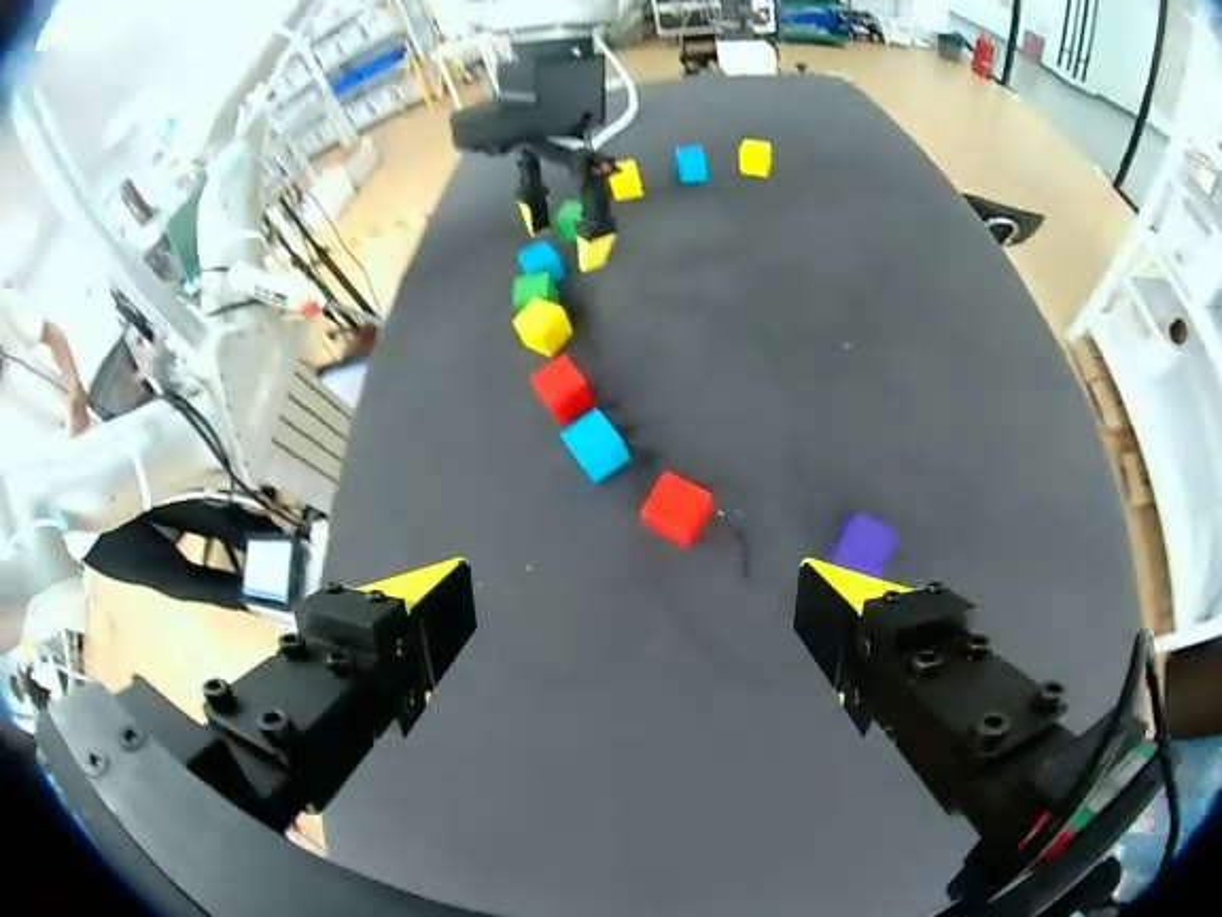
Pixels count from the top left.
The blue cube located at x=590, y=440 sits 28.1 centimeters from the camera.
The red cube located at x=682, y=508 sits 25.0 centimeters from the camera.
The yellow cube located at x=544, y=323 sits 33.6 centimeters from the camera.
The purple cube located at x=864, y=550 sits 21.9 centimeters from the camera.
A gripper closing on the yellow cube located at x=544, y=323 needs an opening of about 4.2 centimeters.
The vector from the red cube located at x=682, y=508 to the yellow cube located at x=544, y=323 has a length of 18.0 centimeters.
